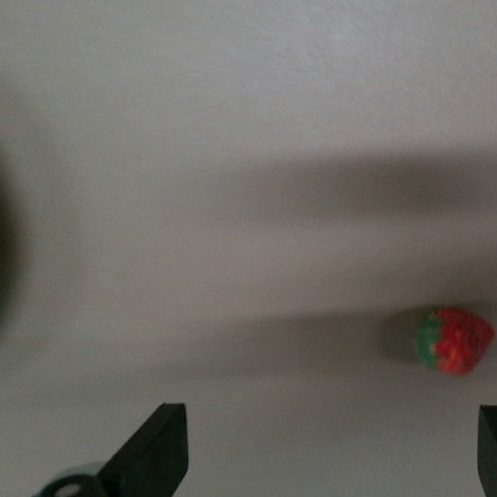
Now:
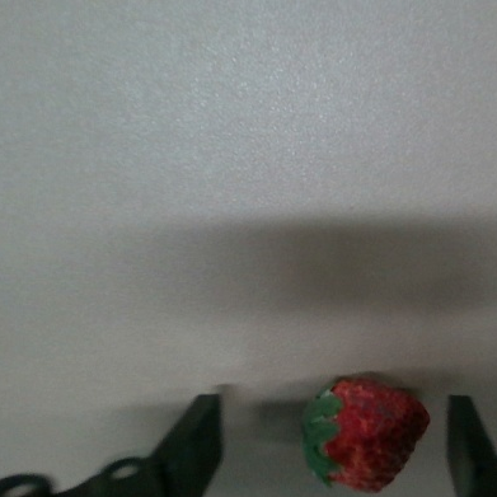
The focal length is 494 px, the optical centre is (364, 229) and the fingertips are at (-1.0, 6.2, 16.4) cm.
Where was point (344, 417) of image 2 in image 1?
[444, 330]
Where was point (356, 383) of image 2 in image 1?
[450, 310]
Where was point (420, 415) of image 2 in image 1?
[490, 331]
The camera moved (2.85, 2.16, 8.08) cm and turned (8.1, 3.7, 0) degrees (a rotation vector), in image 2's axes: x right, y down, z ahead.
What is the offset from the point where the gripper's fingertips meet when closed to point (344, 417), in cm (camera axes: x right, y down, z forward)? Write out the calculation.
In image 1: (444, 330)
Lens distortion: small
Without the rotation = (444, 330) rotated by (-8.1, -3.7, 0) degrees = (414, 404)
Parallax in x = 414 - 344 = 70 px
Pixels from centre = 414 - 364 = 50 px
Depth = (focal length * move right - pixels from centre * move ahead) / parallax = (494 * 2.85 - 50 * 8.08) / 70 = (1407.9 - 404) / 70 = 1003.9 / 70 = 14.3 cm
Right of the camera = (x - centre x) * depth / focal length = (344 - 364) * 14.3 / 494 = -0.6 cm
Down from the camera = (y - centre y) * depth / focal length = (417 - 229) * 14.3 / 494 = 5.4 cm
Offset = (right, down, depth) - fingertips = (-0.6, 5.4, 14.3) - (-1.0, 6.2, 16.4) = (0.4, -0.8, -2.1) cm
Would closing now pinch that exact spot? yes
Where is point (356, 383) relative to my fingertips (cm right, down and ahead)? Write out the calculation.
In image 1: (450, 310)
Lens distortion: small
Without the rotation = (450, 310) rotated by (-8.1, -3.7, 0) degrees = (420, 383)
Parallax in x = 420 - 356 = 64 px
Pixels from centre = 420 - 364 = 56 px
Depth = (focal length * move right - pixels from centre * move ahead) / parallax = (494 * 2.85 - 56 * 8.08) / 64 = (1407.9 - 452.48) / 64 = 955.42 / 64 = 14.9 cm
Right of the camera = (x - centre x) * depth / focal length = (356 - 364) * 14.9 / 494 = -0.2 cm
Down from the camera = (y - centre y) * depth / focal length = (383 - 229) * 14.9 / 494 = 4.6 cm
Offset = (right, down, depth) - fingertips = (-0.2, 4.6, 14.9) - (-1.0, 6.2, 16.4) = (0.8, -1.6, -1.5) cm
Would closing now pinch that exact spot? maybe
